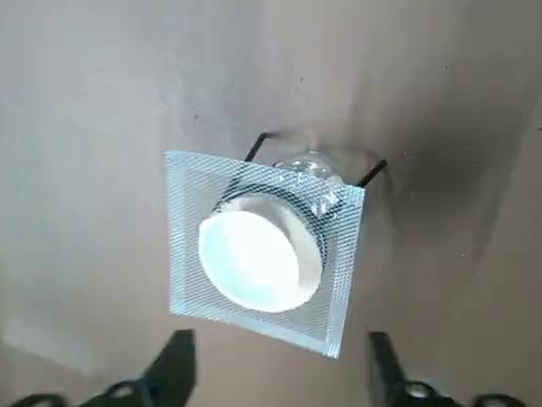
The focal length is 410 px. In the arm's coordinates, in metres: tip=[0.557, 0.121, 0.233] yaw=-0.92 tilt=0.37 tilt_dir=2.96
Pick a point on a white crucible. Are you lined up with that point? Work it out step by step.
White crucible: at (260, 257)
Where the gripper would land: (336, 236)
Error right in the picture ≈ -0.043 m
Error up in the picture ≈ -0.011 m
Picture right, in the arm's axes = (cos(yaw), sin(yaw)) = (cos(-0.92), sin(-0.92)) = (0.606, -0.796)
Picture up, in the arm's axes = (-sin(yaw), cos(yaw)) = (0.796, 0.606)
Move = error right × picture right + error up × picture up = -0.043 × (0.606, -0.796) + (-0.011) × (0.796, 0.606) = (-0.035, 0.028) m
Target = tip + move = (0.557, 0.121) + (-0.035, 0.028) = (0.522, 0.149) m
Distance to move = √((-0.035)² + 0.028²) = 0.045 m
Lined up (within 0.02 m)? 0.045 ≥ 0.02, so no
